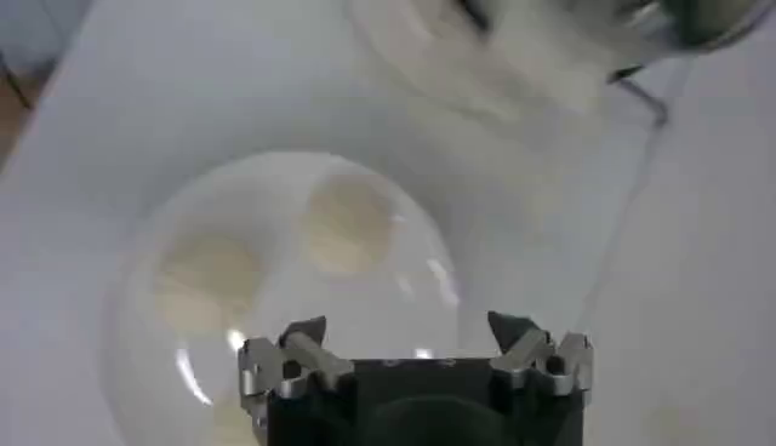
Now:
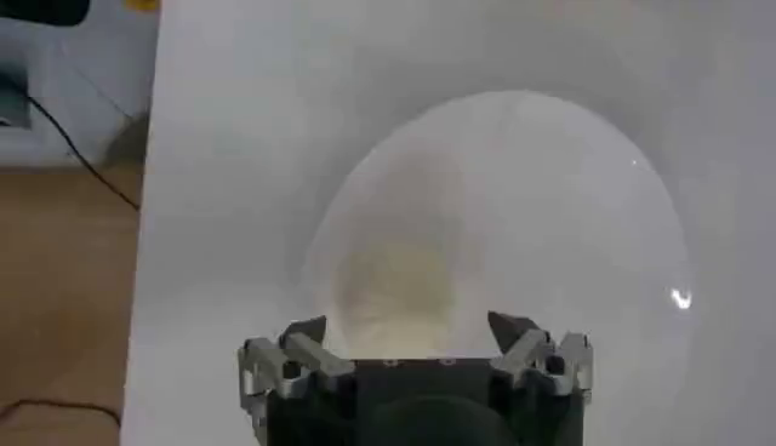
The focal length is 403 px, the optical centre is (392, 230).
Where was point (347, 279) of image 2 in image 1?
[173, 257]
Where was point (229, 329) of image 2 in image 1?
[56, 265]
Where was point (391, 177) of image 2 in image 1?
[236, 191]
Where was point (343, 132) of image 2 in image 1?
[213, 145]
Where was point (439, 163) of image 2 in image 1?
[280, 193]
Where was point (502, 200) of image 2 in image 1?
[326, 238]
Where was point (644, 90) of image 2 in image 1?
[471, 194]
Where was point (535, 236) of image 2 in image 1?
[345, 274]
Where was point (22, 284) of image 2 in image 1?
out of view
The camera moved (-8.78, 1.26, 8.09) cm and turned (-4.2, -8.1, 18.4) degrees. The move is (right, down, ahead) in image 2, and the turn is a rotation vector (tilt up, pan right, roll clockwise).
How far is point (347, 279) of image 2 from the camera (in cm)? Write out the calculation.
Same point in image 1: (173, 257)
Lens distortion: small
With the camera's turn undone = (173, 257) rotated by (4.2, 8.1, -18.4) degrees = (256, 282)
Disparity in x = 256 − 347 = -91 px
Pixels from centre = 256 − 392 = -136 px
Depth = (focal length × move right − pixels from centre × move ahead) ÷ disparity = (403 × (-8.78) − (-136) × 8.09) ÷ (-91) = (-3538.34 − (-1100.24)) ÷ (-91) = -2438.1 ÷ (-91) = 26.8 cm
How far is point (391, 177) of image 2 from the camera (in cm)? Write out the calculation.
Same point in image 1: (236, 191)
Lens distortion: small
With the camera's turn undone = (236, 191) rotated by (4.2, 8.1, -18.4) degrees = (288, 204)
Disparity in x = 288 − 391 = -103 px
Pixels from centre = 288 − 392 = -104 px
Depth = (focal length × move right − pixels from centre × move ahead) ÷ disparity = (403 × (-8.78) − (-104) × 8.09) ÷ (-103) = (-3538.34 − (-841.36)) ÷ (-103) = -2696.98 ÷ (-103) = 26.2 cm
